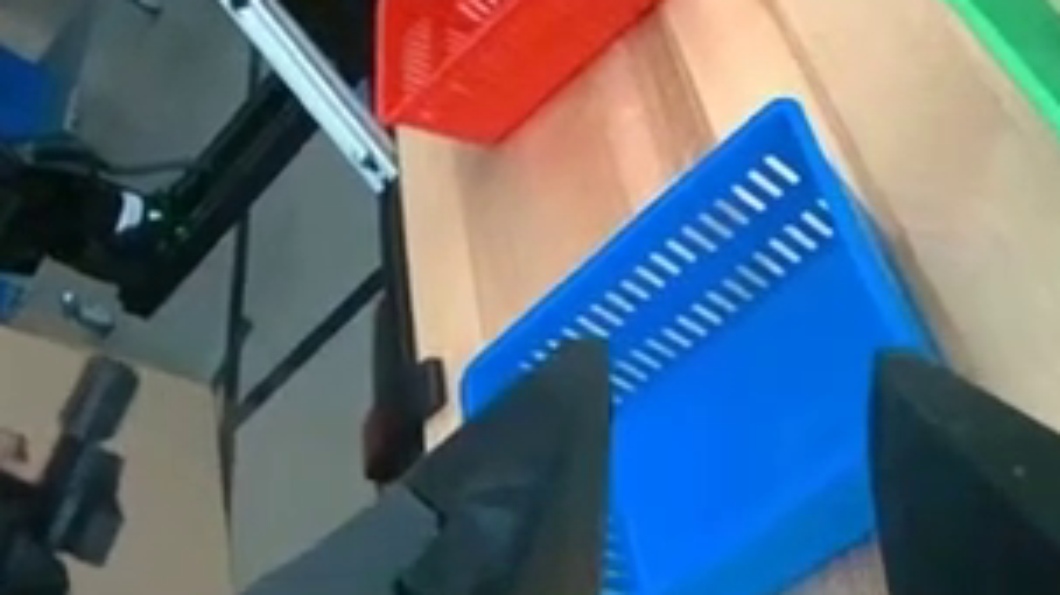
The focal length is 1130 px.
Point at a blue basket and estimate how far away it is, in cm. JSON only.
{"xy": [743, 302], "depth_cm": 37.6}
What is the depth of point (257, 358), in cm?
257.8
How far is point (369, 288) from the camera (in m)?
2.332
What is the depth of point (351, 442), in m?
2.119
